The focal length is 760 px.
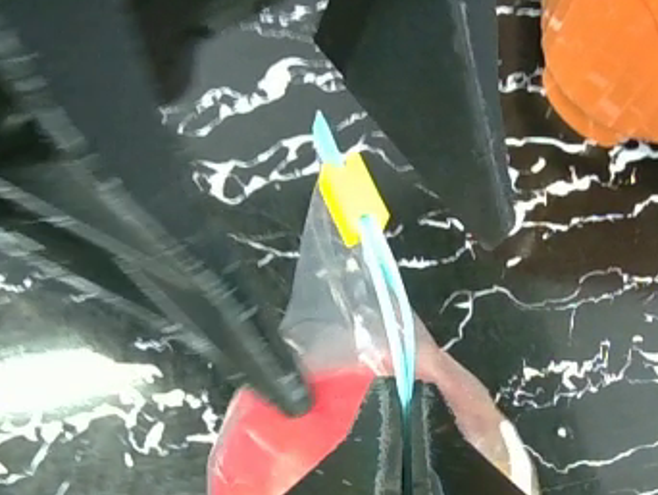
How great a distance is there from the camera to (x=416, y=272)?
0.43 metres

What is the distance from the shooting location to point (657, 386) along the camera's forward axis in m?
0.41

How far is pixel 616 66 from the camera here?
40.0 centimetres

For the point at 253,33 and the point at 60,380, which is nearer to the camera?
the point at 60,380

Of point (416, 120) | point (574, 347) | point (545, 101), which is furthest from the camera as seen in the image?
point (545, 101)

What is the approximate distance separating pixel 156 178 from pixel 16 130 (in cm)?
3.5

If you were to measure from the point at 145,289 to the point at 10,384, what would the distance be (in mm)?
258

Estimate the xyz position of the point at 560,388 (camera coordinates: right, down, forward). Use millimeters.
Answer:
(130, 79, 407)

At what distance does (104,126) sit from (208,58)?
368 millimetres

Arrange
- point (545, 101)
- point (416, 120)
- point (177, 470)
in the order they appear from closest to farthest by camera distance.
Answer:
1. point (416, 120)
2. point (177, 470)
3. point (545, 101)

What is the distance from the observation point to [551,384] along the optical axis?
408 millimetres

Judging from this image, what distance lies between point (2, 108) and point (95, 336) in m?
0.28

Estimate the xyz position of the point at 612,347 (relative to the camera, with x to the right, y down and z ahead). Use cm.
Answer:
(16.5, 5.8, 41.9)

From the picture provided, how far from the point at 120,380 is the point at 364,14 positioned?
0.27 metres

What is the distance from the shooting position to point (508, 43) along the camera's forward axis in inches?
19.69

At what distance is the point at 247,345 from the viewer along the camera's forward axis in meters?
0.15

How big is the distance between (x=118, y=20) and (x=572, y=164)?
1.298ft

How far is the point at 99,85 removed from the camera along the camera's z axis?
119mm

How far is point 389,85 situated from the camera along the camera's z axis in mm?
194

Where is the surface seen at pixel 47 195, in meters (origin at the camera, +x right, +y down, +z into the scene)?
(-0.054, -0.010, 0.154)

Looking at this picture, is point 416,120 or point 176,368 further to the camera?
point 176,368

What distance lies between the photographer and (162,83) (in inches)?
7.29
